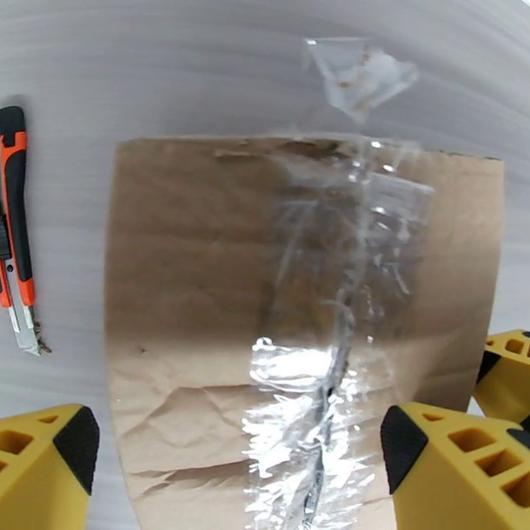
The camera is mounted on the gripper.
If I poke the loose scrap at (358, 75) on its right side, will it slide toward the centre of the photo? Return JSON. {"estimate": "yes"}
If the image is covered over from the bottom upward, is the loose scrap at (358, 75) hidden before the knife at (6, 227)? Return JSON. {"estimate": "no"}
If you push the loose scrap at (358, 75) sideways from its left side, as seen from the camera, does it move away from the gripper or toward the gripper? Return JSON. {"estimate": "away from the gripper"}
If an object sitting exactly at the photo's centre swapped places with the knife at (6, 227), which way would the knife at (6, 227) move, right or left? Return JSON. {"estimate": "right"}
If you slide a card upward over the picture from the bottom, which of the loose scrap at (358, 75) or the knife at (6, 227) disappears sooner? Return JSON. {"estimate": "the knife"}
Was the camera aimed too far right to have the knife at (6, 227) centred? Return JSON. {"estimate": "yes"}
